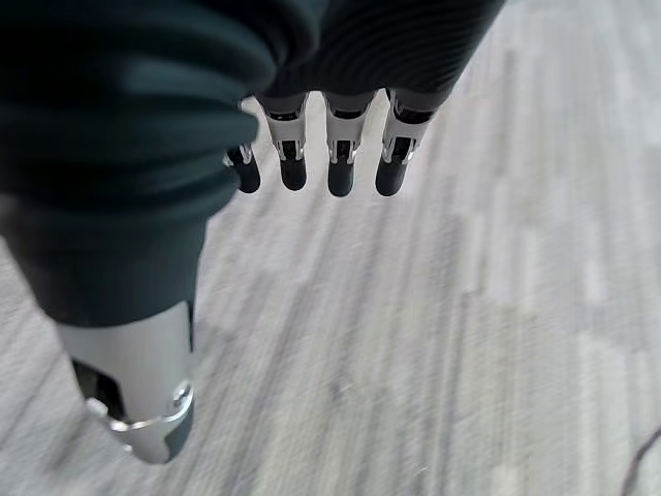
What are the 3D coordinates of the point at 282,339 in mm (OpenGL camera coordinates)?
(-41, -96, -417)

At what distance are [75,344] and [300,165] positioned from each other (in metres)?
0.159

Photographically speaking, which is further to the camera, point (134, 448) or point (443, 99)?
point (443, 99)

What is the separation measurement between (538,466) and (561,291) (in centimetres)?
25.5

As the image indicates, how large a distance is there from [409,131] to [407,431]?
366 millimetres

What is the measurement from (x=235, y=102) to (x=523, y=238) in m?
0.587

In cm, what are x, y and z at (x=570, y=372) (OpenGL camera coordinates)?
(35.4, -14.9, -44.9)

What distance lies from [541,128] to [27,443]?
95.4 cm

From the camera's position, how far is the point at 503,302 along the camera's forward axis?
0.481 metres

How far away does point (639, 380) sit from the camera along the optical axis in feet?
1.494

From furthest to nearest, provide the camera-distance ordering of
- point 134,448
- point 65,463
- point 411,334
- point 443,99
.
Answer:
1. point 411,334
2. point 65,463
3. point 443,99
4. point 134,448

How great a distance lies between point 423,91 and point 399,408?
14.85 inches

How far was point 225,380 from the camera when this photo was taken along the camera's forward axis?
38.8 centimetres

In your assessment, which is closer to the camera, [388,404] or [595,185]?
[388,404]

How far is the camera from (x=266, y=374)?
39.7 centimetres

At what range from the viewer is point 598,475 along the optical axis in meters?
0.394

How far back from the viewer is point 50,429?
341mm

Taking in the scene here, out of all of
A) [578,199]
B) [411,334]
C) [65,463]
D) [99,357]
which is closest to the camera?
[99,357]

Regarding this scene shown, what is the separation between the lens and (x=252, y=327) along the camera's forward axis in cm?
41.8

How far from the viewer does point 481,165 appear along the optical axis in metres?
0.599

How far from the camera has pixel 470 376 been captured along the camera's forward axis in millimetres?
429

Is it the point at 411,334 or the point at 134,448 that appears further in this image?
the point at 411,334

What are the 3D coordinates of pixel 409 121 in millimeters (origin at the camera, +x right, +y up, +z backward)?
(39, 59, -135)
